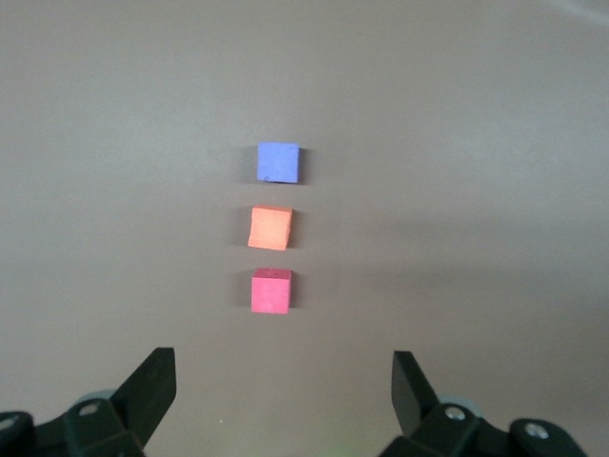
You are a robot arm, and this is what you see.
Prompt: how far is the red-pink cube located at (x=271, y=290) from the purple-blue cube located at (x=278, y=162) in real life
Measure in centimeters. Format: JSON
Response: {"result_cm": 20.6}

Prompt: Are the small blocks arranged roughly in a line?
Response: Yes, they form a rough line running up and down the photo.

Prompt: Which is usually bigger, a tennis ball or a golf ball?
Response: A tennis ball is usually bigger than a golf ball.

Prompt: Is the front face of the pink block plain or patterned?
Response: The front face of the pink block is plain, with no obvious pattern.

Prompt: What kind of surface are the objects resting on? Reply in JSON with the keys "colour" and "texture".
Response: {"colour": "grey", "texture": "smooth"}

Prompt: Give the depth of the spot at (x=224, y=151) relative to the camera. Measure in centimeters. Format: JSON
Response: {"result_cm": 62.3}

